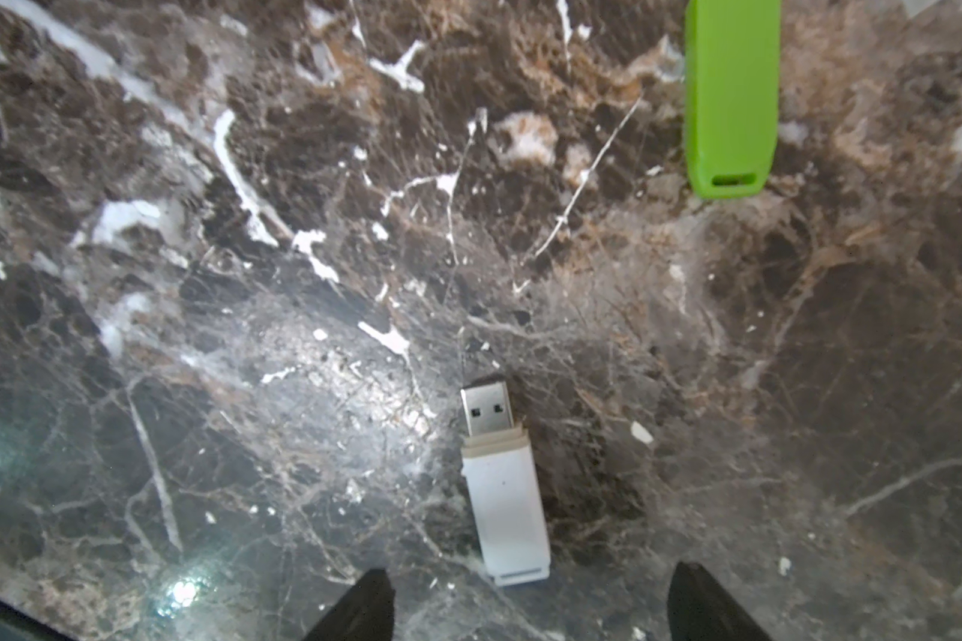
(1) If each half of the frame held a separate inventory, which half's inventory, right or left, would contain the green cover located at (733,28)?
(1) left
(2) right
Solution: 2
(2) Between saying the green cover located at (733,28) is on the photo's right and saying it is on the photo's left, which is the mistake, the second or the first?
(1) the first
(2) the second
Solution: 2
